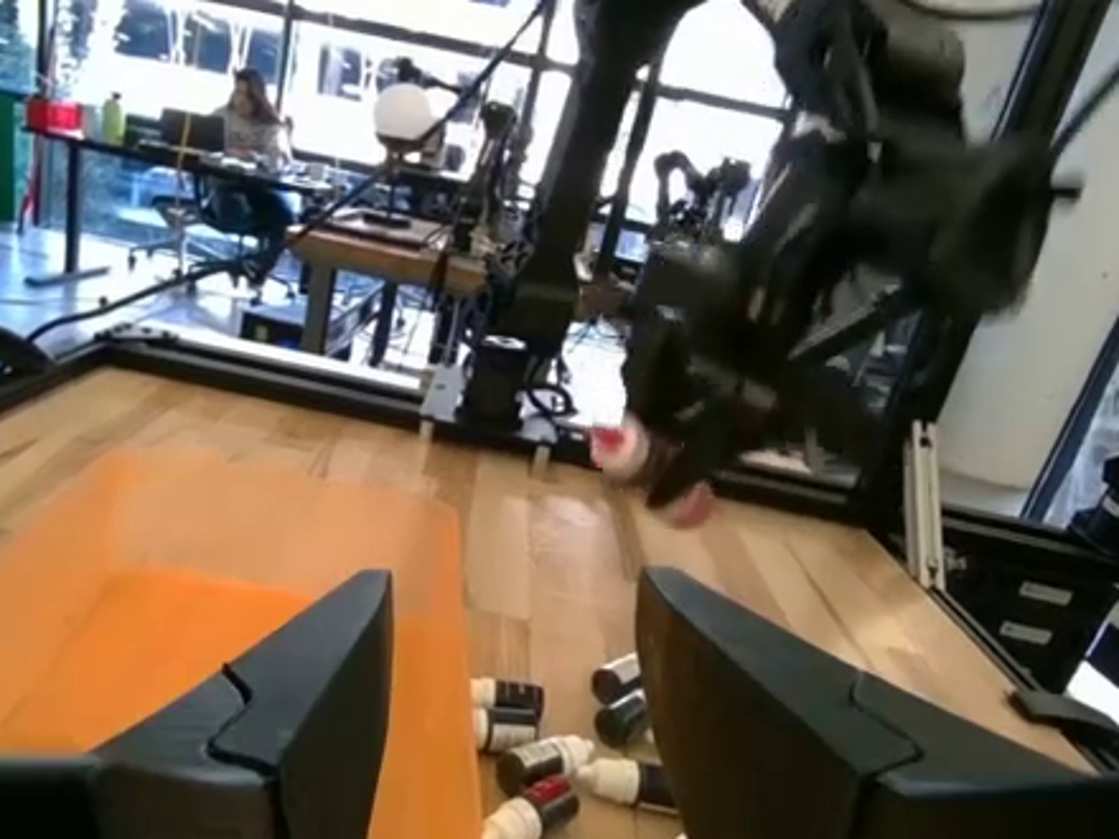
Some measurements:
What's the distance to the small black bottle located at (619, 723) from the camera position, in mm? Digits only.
384
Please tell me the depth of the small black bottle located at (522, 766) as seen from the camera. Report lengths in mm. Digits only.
338
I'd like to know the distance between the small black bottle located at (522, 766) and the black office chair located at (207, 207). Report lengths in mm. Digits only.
3829
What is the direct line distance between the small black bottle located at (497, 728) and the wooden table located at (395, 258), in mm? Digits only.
1684
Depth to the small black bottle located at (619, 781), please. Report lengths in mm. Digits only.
347
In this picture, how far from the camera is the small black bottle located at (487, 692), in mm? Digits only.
383
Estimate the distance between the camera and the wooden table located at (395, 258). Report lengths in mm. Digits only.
1927
